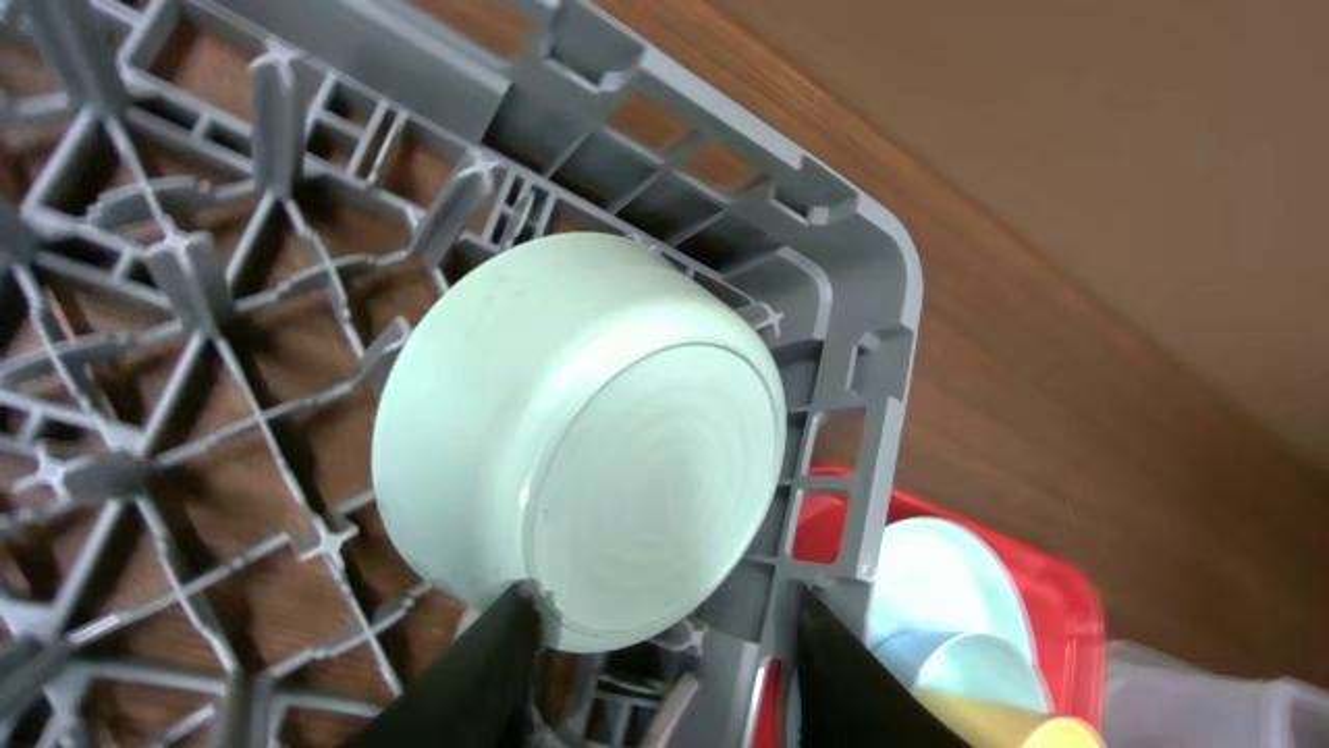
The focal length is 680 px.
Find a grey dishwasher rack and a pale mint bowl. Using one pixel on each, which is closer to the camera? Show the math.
Grey dishwasher rack: pixel (873, 271), depth ≈ 27.0 cm
Pale mint bowl: pixel (582, 424), depth ≈ 15.2 cm
Comparison: 15.2 < 27.0
Answer: pale mint bowl
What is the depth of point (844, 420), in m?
0.266
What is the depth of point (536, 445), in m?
0.148
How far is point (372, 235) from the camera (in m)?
0.252
